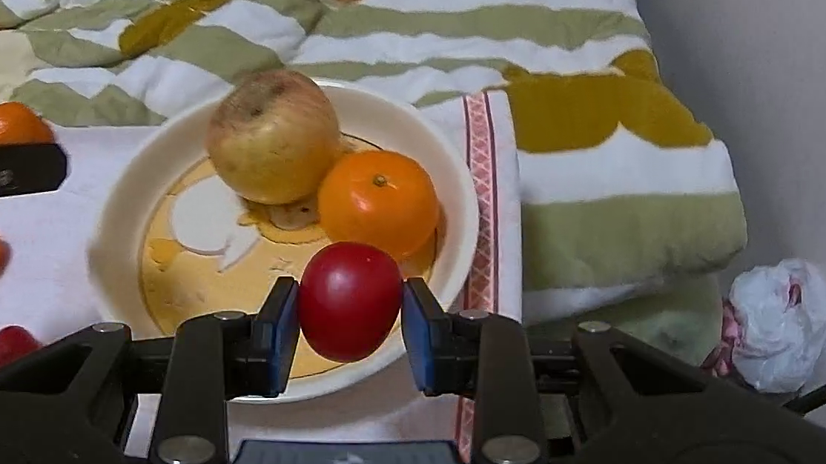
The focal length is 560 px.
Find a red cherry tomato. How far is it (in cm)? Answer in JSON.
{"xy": [348, 297], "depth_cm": 12.9}
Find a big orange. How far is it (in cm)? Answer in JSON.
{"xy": [377, 200], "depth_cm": 25.3}
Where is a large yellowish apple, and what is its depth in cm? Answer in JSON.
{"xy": [274, 140], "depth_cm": 26.6}
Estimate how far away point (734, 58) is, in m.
0.67
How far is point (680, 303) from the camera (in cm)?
46.1
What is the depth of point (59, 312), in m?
0.28
